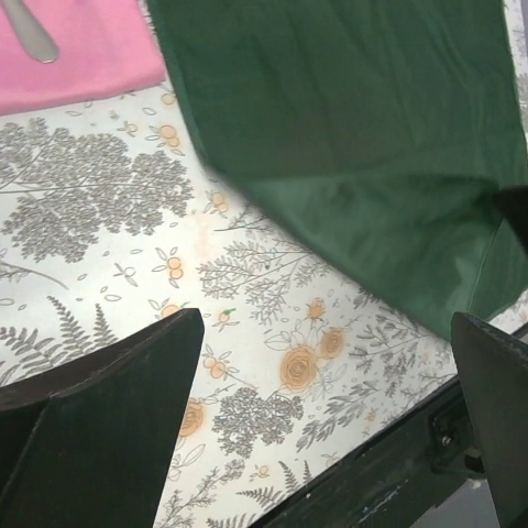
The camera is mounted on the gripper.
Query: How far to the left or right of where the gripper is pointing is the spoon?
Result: Left 7.0 inches
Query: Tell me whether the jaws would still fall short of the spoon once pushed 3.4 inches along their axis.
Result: Yes
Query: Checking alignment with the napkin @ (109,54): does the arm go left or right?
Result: Left
